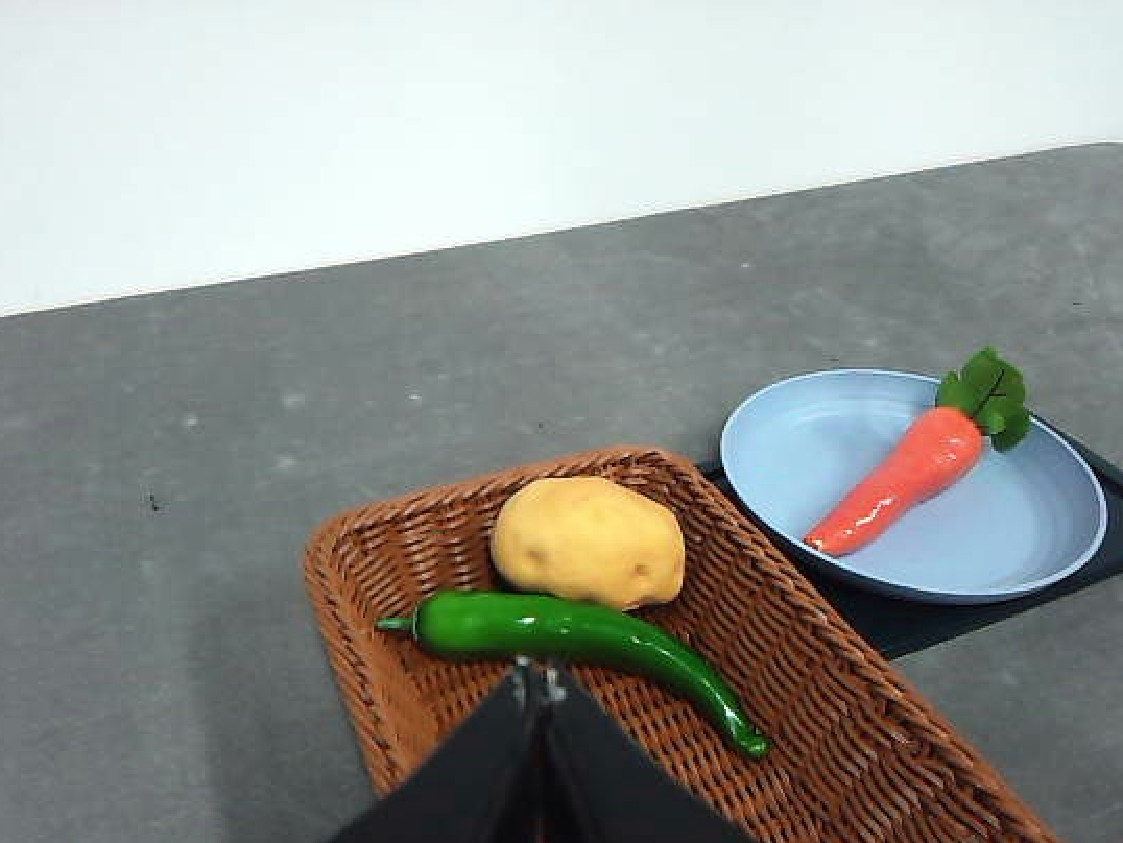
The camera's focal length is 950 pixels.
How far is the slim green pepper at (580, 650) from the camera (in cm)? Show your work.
Actual size: about 14.3 cm
Edges: (426, 600), (738, 702)
Size in the image = sqrt((738 - 426)^2 + (702 - 600)^2) = 328 px
Depth = focal length * actual size / size in the image = 950 * 14.3 / 328 = 41.4 cm
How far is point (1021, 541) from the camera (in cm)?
50.2
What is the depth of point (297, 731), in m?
0.421
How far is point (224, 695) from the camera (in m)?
0.437
